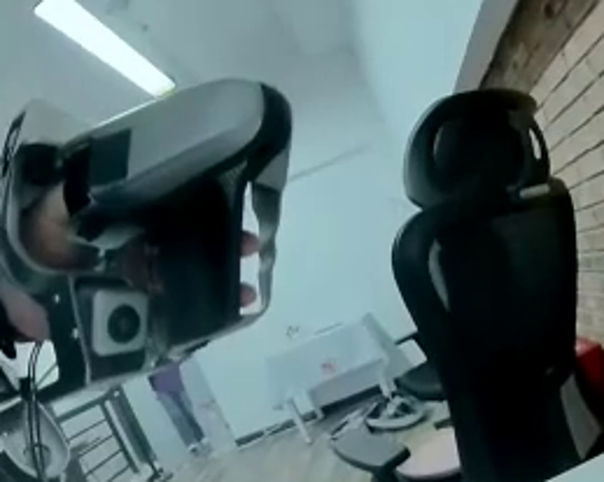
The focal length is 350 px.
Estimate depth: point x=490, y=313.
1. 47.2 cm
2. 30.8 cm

1.

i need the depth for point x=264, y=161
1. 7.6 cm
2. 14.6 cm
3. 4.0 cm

2.

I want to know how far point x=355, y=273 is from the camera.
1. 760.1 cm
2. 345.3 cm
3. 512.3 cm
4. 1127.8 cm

2.

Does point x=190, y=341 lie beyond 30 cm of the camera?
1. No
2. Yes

1.

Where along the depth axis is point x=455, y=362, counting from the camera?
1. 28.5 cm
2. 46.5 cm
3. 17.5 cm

2.

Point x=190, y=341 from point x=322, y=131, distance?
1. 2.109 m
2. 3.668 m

2.

